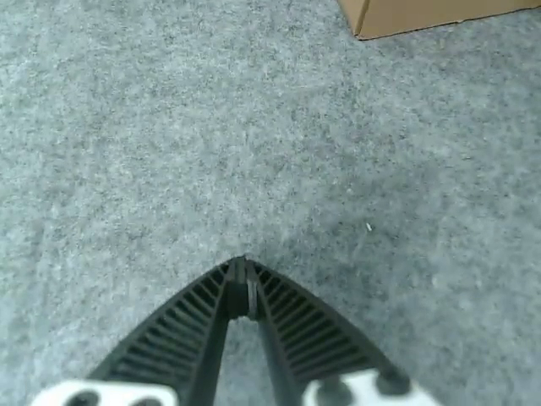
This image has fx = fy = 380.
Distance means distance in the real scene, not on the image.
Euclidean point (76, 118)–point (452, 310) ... 0.202 meters
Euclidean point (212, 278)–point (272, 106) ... 0.116 meters
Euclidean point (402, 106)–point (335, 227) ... 0.081 meters
